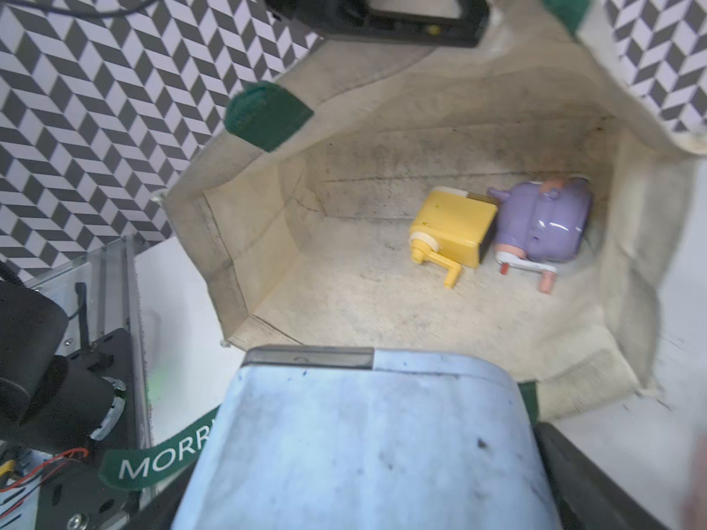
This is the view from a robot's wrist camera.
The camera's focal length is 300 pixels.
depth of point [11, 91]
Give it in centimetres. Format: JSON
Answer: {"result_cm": 35.7}
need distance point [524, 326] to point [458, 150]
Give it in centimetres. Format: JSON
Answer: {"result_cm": 20.1}
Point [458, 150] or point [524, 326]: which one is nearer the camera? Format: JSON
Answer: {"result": "point [524, 326]"}
